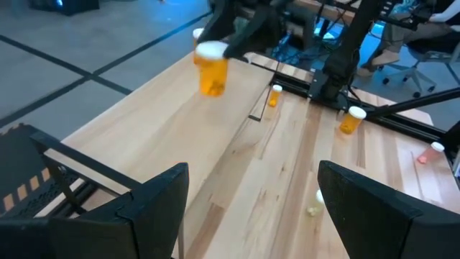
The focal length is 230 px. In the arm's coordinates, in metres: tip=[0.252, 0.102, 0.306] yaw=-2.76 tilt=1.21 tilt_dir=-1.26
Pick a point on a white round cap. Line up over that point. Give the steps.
White round cap: at (210, 50)
Going straight down, the gripper lands: below the picture
Offset right in the picture ≈ -0.034 m
Offset up in the picture ≈ 0.228 m
Picture right, in the arm's axes = (cos(yaw), sin(yaw)) = (cos(-2.76), sin(-2.76)) = (-0.928, -0.372)
Picture up, in the arm's axes = (-sin(yaw), cos(yaw)) = (0.372, -0.928)
Move = offset right × picture right + offset up × picture up = -0.034 × (-0.928, -0.372) + 0.228 × (0.372, -0.928) = (0.116, -0.199) m
Target = tip + move = (0.252, 0.102) + (0.116, -0.199) = (0.368, -0.097) m
Length of the move = √(0.116² + (-0.199)²) = 0.230 m
Lined up before the move (within 0.02 m)? 0.230 ≥ 0.02, so no
